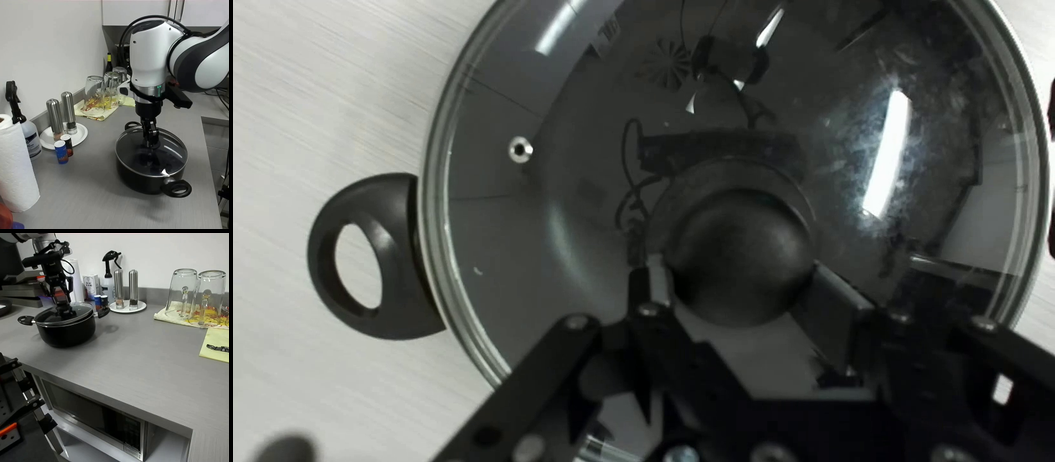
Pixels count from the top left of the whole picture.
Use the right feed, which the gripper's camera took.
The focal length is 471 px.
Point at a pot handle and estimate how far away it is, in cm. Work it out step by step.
Location: (396, 257)
Edges: (354, 182), (385, 338)
Apparent span = √((385 − 354)² + (338 − 182)²) = 159 px
Physical span ≈ 8.3 cm
Distance = focal length × physical span / apparent span = 471 × 8.3 / 159 = 24.6 cm
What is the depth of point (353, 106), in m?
0.33
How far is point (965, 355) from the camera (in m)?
0.11
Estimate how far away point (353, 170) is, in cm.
33.6
